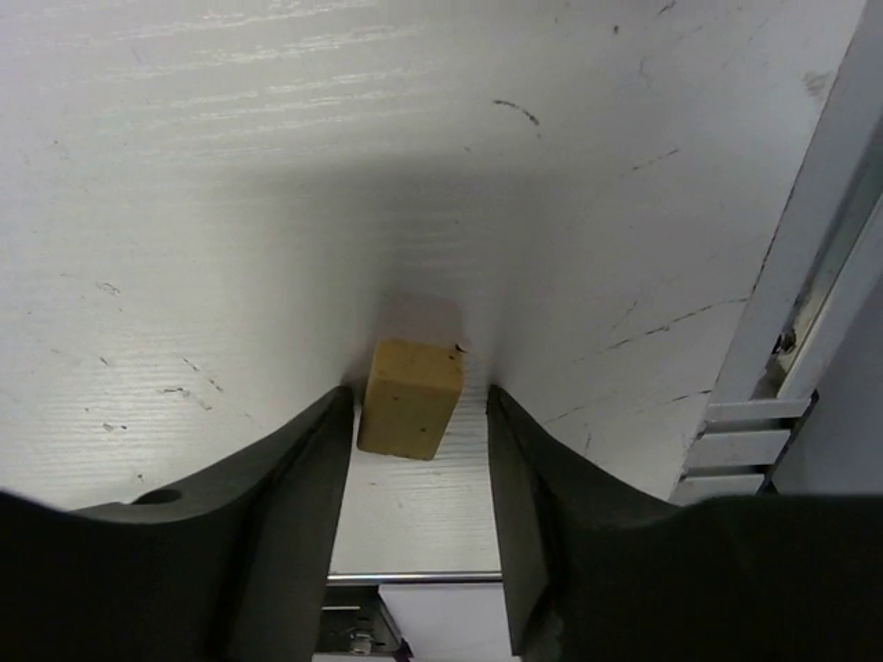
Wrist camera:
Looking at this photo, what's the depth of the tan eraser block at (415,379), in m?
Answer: It's about 0.13 m away.
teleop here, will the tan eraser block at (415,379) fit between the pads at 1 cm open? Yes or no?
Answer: no
